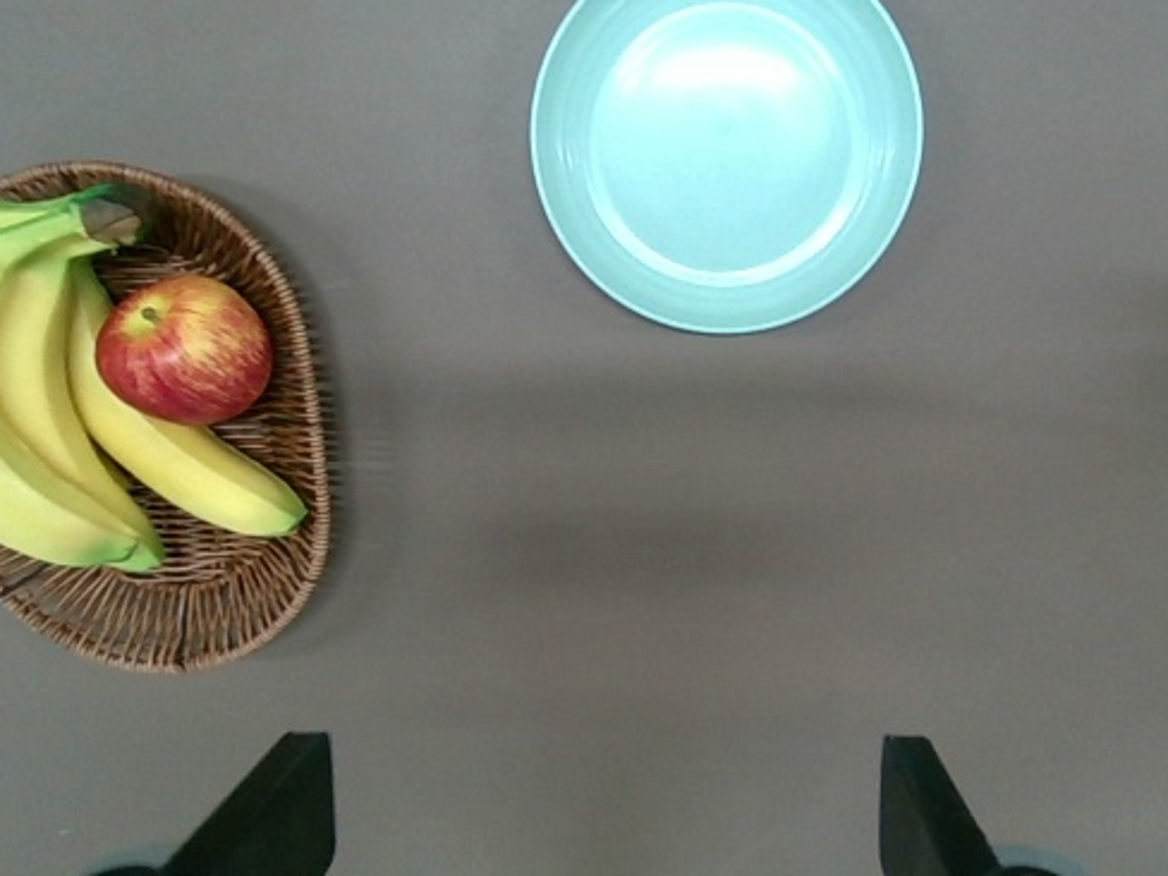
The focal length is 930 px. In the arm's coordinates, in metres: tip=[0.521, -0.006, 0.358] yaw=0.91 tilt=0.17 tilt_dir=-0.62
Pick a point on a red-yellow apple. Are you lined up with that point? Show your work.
Red-yellow apple: pixel (185, 348)
Where the gripper would land: (644, 348)
Offset right in the picture: about -0.217 m
Offset up in the picture: about 0.019 m
Picture right, in the arm's axes = (cos(yaw), sin(yaw)) = (cos(0.91), sin(0.91)) = (0.614, 0.790)
Picture up, in the arm's axes = (-sin(yaw), cos(yaw)) = (-0.790, 0.614)
Move = offset right * picture right + offset up * picture up = -0.217 * (0.614, 0.790) + 0.019 * (-0.790, 0.614) = (-0.148, -0.160) m
New position = tip + move = (0.521, -0.006) + (-0.148, -0.160) = (0.373, -0.166) m
Length of the move = sqrt((-0.148)^2 + (-0.160)^2) = 0.218 m
Lined up (within 0.02 m)? 0.218 >= 0.02, so no
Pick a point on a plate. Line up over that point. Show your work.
Plate: pixel (726, 130)
Where the gripper would land: (644, 348)
Offset right in the picture: about 0.046 m
Offset up in the picture: about 0.115 m
Picture right, in the arm's axes = (cos(yaw), sin(yaw)) = (cos(0.91), sin(0.91)) = (0.614, 0.790)
Picture up, in the arm's axes = (-sin(yaw), cos(yaw)) = (-0.790, 0.614)
Move = offset right * picture right + offset up * picture up = 0.046 * (0.614, 0.790) + 0.115 * (-0.790, 0.614) = (-0.063, 0.107) m
New position = tip + move = (0.521, -0.006) + (-0.063, 0.107) = (0.458, 0.101) m
Length of the move = sqrt((-0.063)^2 + 0.107^2) = 0.124 m
Lined up to begin with (within 0.02 m)? 0.124 >= 0.02, so no
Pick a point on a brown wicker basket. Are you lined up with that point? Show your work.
Brown wicker basket: pixel (221, 597)
Where the gripper would land: (644, 348)
Offset right in the picture: about -0.247 m
Offset up in the picture: about -0.139 m
Picture right, in the arm's axes = (cos(yaw), sin(yaw)) = (cos(0.91), sin(0.91)) = (0.614, 0.790)
Picture up, in the arm's axes = (-sin(yaw), cos(yaw)) = (-0.790, 0.614)
Move = offset right * picture right + offset up * picture up = -0.247 * (0.614, 0.790) + (-0.139) * (-0.790, 0.614) = (-0.042, -0.280) m
New position = tip + move = (0.521, -0.006) + (-0.042, -0.280) = (0.479, -0.286) m
Length of the move = sqrt((-0.042)^2 + (-0.280)^2) = 0.283 m
Lined up (within 0.02 m)? 0.283 >= 0.02, so no
